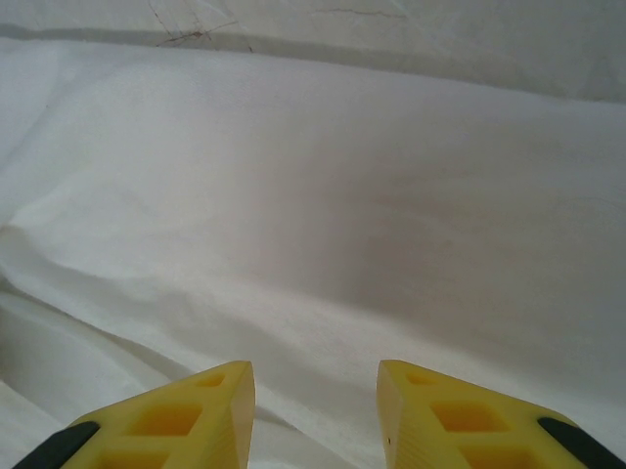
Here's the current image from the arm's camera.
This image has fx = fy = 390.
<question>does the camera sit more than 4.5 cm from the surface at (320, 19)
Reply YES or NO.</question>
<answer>YES</answer>
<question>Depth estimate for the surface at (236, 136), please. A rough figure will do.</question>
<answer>~12 cm</answer>
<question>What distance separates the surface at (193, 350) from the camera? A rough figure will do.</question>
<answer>~14 cm</answer>
